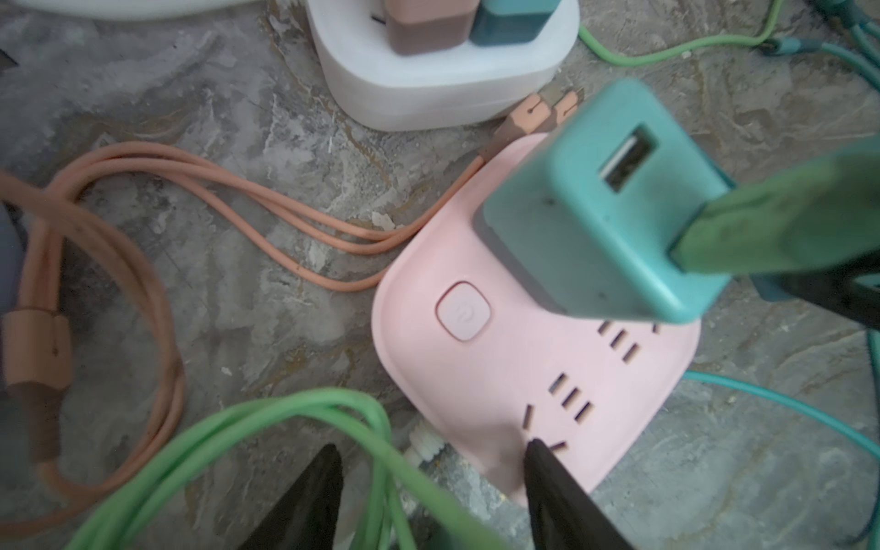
Is the teal plug seen at (585, 220) left or right of the robot hand? Right.
What's the distance from my viewpoint to the square button? Round it. Around 0.10 metres.
Relative to the gripper's current aim, how far over and up or down is the square button? Round it. 0.01 metres to the right / 0.04 metres up.
